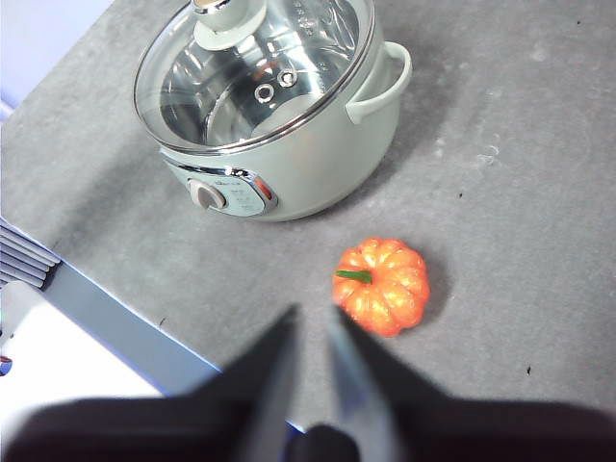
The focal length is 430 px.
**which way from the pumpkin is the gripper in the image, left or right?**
left

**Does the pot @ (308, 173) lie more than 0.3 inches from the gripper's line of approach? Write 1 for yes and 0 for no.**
1

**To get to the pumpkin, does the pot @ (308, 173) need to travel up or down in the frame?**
down

